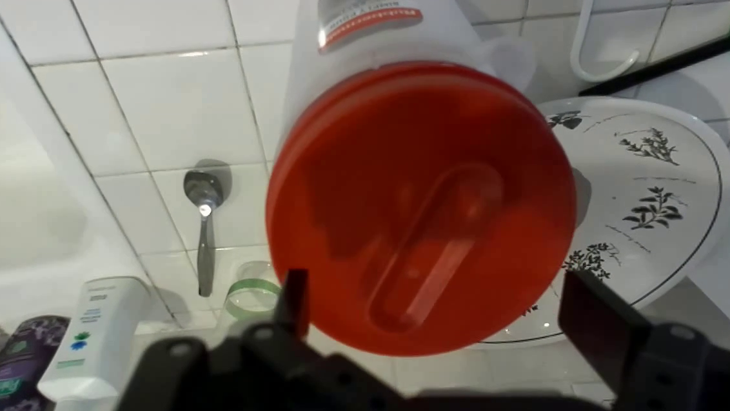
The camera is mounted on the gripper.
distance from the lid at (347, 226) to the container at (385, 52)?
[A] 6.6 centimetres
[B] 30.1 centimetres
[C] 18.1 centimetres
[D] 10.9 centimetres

[A]

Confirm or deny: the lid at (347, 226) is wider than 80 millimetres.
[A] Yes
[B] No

[A]

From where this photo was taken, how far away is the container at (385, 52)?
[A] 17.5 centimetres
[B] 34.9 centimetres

[A]

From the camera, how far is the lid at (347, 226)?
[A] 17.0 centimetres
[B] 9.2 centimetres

[A]

